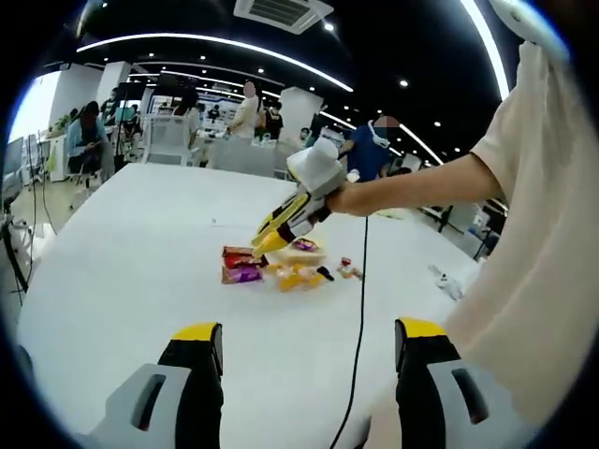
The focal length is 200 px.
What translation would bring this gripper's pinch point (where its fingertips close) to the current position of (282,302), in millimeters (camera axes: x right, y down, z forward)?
(-41, 87, 235)

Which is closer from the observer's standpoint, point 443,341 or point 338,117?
point 443,341

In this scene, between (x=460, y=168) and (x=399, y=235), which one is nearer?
(x=460, y=168)

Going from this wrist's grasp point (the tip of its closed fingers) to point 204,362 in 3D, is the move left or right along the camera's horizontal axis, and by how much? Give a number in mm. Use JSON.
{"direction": "left", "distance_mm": 40}

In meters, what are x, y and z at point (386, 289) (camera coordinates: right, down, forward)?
(0.228, 0.166, 0.508)

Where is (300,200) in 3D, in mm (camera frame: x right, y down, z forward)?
(-7, -50, 330)

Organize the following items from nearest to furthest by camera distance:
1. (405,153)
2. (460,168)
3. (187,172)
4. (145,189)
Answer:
(460,168)
(145,189)
(187,172)
(405,153)

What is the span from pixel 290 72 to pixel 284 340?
570.6cm

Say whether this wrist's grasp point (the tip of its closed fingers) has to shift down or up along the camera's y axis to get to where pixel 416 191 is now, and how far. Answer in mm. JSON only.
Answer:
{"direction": "up", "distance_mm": 110}

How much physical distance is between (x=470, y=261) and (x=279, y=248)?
1619 millimetres

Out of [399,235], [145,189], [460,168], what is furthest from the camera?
[399,235]

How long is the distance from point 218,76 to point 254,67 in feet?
4.470

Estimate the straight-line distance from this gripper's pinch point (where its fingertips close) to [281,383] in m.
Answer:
0.187

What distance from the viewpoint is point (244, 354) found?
237mm

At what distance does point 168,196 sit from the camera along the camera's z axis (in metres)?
0.550

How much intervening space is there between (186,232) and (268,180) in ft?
2.385

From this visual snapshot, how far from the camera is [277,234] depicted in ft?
1.043

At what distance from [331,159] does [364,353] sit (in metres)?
0.332

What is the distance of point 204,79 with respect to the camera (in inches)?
172.52

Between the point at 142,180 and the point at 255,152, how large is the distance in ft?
2.512

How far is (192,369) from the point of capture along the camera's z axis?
5.6 centimetres

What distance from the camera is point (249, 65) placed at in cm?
378.2

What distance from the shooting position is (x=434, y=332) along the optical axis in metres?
0.078

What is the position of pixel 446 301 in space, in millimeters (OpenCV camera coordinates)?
(505, 254, 540)

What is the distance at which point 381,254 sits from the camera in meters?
0.702

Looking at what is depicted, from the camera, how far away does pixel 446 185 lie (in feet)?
0.781
